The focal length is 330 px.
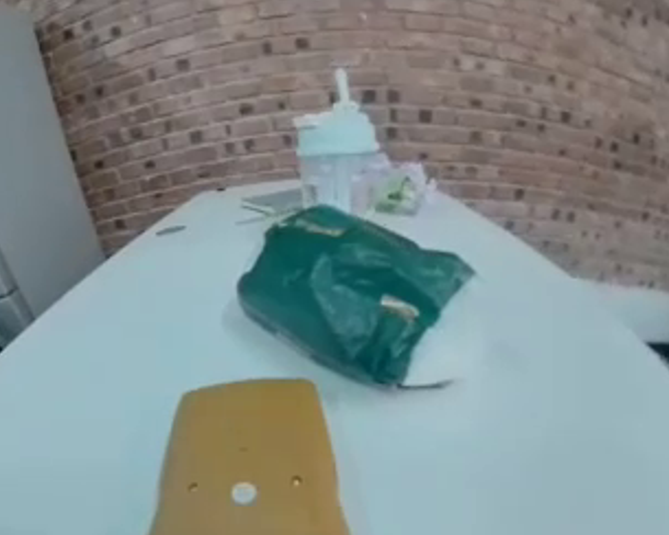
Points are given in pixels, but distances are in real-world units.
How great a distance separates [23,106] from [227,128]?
0.649 metres

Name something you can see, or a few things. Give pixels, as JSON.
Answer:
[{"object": "calculator", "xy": [246, 527]}]

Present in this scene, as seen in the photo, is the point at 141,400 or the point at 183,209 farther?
the point at 183,209

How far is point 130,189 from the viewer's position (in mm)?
1140

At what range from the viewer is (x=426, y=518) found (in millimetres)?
122

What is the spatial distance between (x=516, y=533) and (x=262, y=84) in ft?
4.139

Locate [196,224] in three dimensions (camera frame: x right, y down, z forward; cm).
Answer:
(-25.6, -9.3, 62.4)

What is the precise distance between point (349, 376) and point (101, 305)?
0.296 metres

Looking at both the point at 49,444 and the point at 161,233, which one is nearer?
the point at 49,444

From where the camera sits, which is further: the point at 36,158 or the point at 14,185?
the point at 36,158

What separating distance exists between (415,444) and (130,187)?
1.317 metres

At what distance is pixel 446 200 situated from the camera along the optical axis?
0.721 metres

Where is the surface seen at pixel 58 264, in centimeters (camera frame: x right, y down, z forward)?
(-82.0, -7.4, 82.0)

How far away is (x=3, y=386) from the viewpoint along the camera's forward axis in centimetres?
18.4

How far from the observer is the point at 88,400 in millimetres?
177

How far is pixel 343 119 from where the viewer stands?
0.429m

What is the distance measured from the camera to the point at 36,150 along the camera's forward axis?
79.8 centimetres

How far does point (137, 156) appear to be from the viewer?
1109mm
